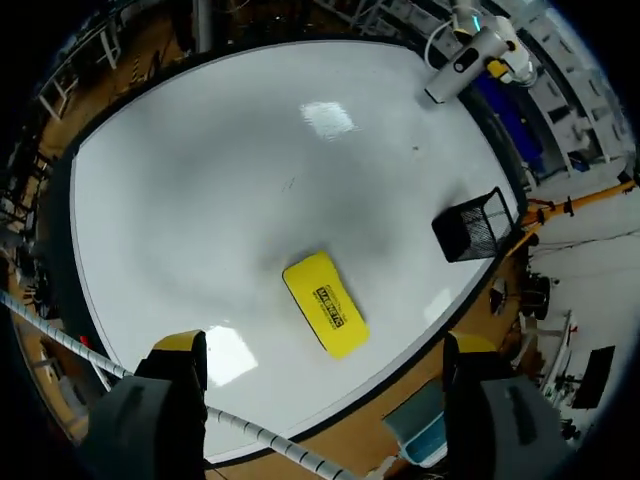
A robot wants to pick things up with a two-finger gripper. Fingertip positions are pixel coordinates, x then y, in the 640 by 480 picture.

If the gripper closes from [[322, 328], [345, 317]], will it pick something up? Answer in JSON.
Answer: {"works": false, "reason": "too_narrow"}

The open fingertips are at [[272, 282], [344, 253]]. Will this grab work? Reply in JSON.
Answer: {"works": false, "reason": "off_balance"}

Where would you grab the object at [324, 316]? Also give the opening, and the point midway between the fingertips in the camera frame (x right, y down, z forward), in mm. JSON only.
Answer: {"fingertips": [[295, 322], [350, 289]], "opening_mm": 70, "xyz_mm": [-1, 66, 221]}

